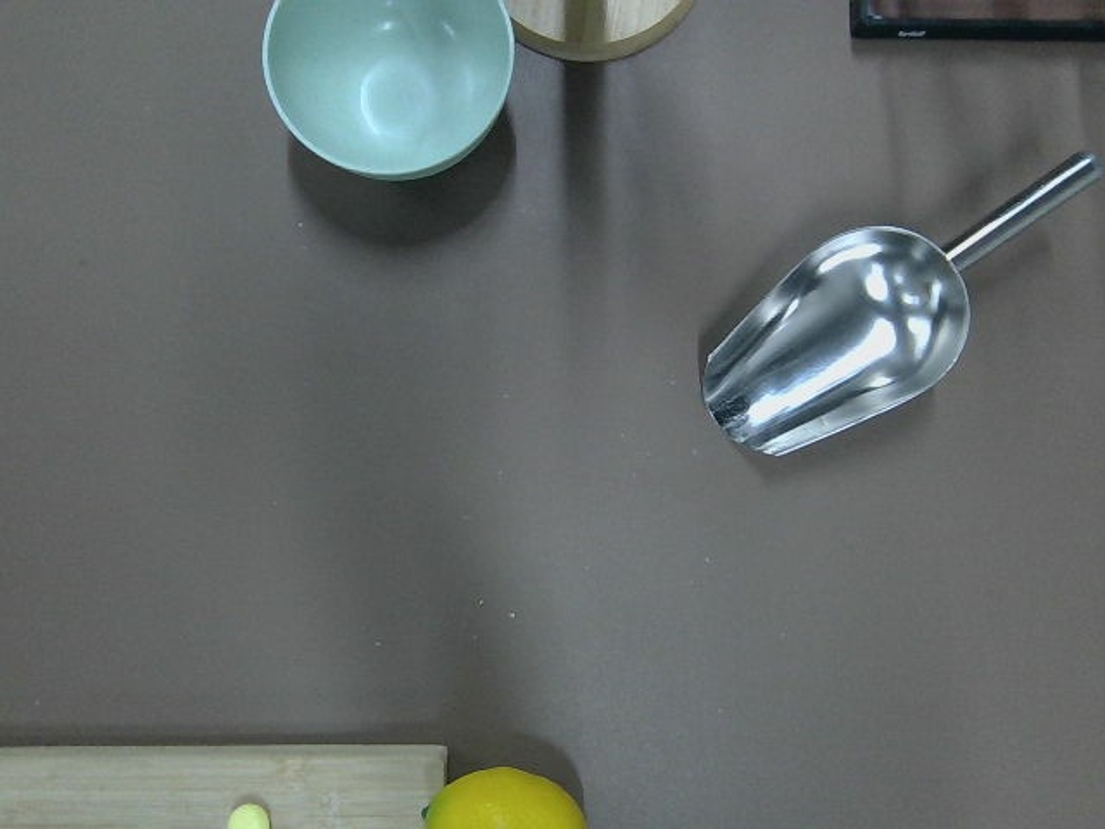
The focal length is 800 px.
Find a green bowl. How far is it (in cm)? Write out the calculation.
Position in the image: (389, 87)
Endpoints: (268, 89), (506, 89)
Size in the image = 506 - 268 = 238 px
Real size ≈ 12.7 cm
Depth = focal length * real size / size in the image = 800 * 12.7 / 238 = 42.7 cm
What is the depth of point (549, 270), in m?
0.476
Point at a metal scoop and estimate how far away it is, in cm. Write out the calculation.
Position in the image: (860, 329)
Endpoints: (876, 226), (943, 375)
Size in the image = sqrt((943 - 876)^2 + (375 - 226)^2) = 163 px
Real size ≈ 9.0 cm
Depth = focal length * real size / size in the image = 800 * 9.0 / 163 = 44.2 cm
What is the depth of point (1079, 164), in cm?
42.6
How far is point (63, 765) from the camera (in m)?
0.443
